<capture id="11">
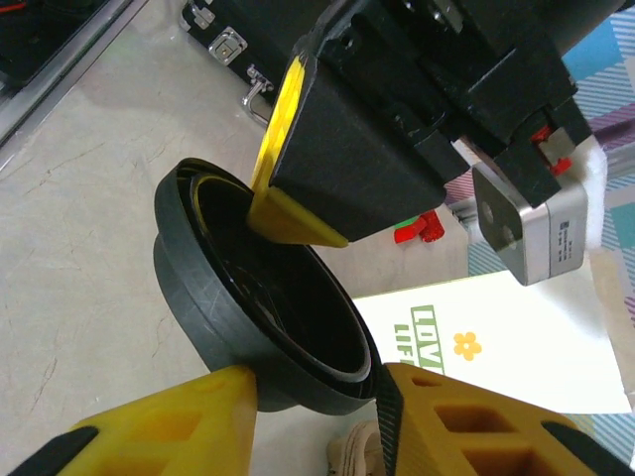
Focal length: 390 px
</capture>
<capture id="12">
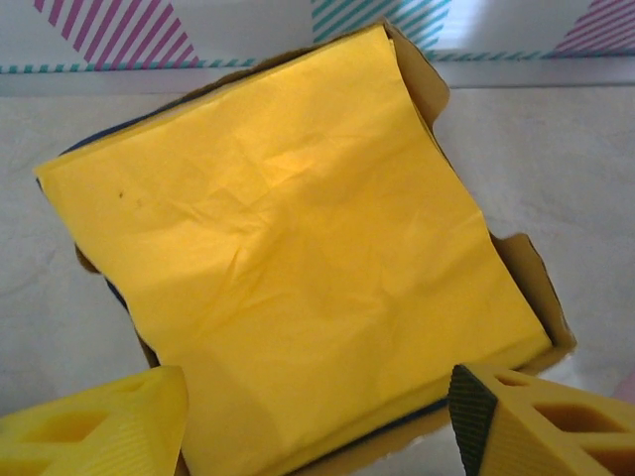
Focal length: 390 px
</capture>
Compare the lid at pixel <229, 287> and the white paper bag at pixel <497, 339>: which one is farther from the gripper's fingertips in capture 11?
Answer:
white paper bag
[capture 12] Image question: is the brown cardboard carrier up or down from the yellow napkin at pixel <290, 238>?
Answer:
up
